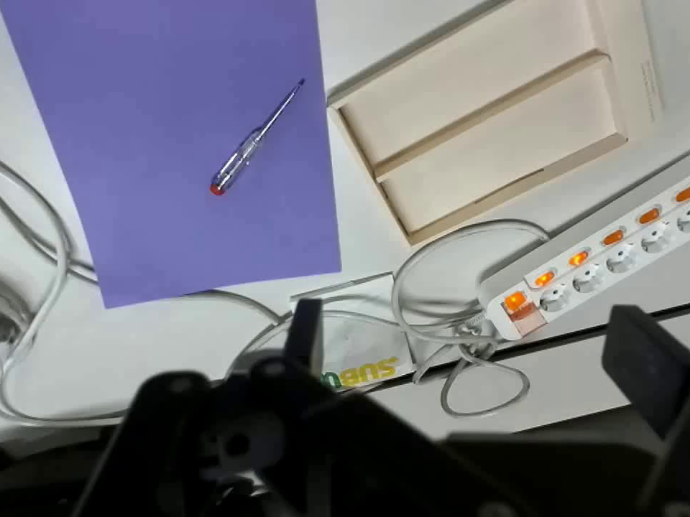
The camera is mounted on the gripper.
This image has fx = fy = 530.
- Distance of the spot at pixel (213, 320) from the lens?
A) 37.0 cm
B) 62.9 cm
C) 107.1 cm
D) 182.3 cm
- B)
- Is the spot at pixel (404, 46) nearer than 20 cm to the camera or not?
A) No
B) Yes
- A)
- Which is farther from the spot the photo was taken from, the spot at pixel (673, 444) or the spot at pixel (246, 190)?
A) the spot at pixel (246, 190)
B) the spot at pixel (673, 444)
- A)
- How much distance separates the camera from the spot at pixel (169, 392)?
A) 21.6 cm
B) 10.6 cm
C) 2.5 cm
D) 5.2 cm
- B)
- At what distance from the camera does the spot at pixel (667, 244) appear?
A) 170.1 cm
B) 56.9 cm
C) 32.9 cm
D) 98.4 cm
- B)
